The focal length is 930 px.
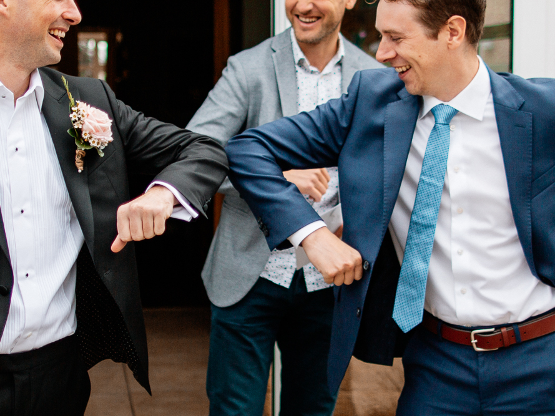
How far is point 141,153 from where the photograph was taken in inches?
96.1

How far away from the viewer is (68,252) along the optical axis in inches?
88.0

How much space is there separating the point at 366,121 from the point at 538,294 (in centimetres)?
62

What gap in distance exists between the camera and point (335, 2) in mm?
2951

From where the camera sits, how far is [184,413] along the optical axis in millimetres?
5073

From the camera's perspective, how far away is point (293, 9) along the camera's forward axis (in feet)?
9.70

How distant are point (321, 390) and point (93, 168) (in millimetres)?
1169

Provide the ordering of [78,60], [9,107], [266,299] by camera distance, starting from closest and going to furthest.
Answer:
[9,107], [266,299], [78,60]

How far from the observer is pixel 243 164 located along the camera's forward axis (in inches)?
98.9

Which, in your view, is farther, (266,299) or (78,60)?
(78,60)

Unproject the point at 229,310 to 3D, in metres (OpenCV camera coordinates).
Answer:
(-0.15, 0.32, 2.90)

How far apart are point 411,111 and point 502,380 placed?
2.32ft

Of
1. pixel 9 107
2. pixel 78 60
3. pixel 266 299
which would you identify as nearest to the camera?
pixel 9 107

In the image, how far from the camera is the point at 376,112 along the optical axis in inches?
96.8

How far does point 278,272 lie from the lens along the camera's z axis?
288cm

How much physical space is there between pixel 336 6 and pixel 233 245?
82 centimetres

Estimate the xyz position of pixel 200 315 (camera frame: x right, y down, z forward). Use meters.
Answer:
(-0.64, 0.89, 7.57)

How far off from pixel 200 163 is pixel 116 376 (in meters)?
3.77

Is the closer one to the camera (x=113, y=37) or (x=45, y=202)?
(x=45, y=202)

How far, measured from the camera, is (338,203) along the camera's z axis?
117 inches

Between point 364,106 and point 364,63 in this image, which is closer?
point 364,106

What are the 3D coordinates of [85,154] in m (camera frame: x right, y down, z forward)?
(-0.47, -0.13, 2.24)

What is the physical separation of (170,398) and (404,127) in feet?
11.0
